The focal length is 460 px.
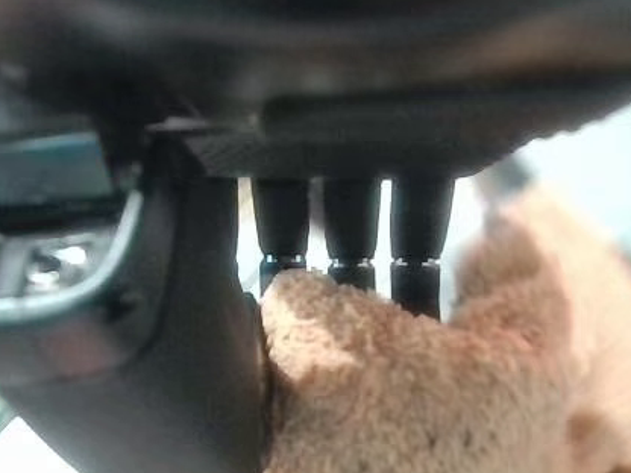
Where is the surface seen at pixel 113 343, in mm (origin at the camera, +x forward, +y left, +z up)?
(59, 27, -14)

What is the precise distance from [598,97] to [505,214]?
0.207 feet

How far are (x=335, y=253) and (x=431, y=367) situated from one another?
53 millimetres

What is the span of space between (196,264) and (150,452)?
34 mm

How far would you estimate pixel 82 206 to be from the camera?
63 millimetres

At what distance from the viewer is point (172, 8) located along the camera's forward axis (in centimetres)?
5.1

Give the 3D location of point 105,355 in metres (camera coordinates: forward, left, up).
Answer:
(0.060, 0.028, -0.016)

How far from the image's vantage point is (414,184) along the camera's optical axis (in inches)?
4.47

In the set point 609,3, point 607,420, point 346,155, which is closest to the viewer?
point 609,3

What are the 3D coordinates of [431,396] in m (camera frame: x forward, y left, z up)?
(0.088, -0.023, -0.032)

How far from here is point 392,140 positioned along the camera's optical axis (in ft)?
0.22

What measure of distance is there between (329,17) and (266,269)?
90 millimetres

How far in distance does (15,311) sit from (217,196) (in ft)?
0.11

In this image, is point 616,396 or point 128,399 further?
point 616,396

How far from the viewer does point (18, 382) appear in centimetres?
6.2

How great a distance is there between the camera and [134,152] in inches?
2.44

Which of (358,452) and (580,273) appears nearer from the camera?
(358,452)

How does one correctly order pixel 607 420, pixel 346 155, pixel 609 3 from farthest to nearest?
pixel 607 420
pixel 346 155
pixel 609 3

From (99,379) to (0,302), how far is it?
1.6 cm

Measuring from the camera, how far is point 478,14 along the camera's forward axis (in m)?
0.05

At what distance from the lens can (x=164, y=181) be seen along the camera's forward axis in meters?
0.06

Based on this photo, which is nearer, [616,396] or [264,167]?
[264,167]

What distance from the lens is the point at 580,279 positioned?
11.9 centimetres
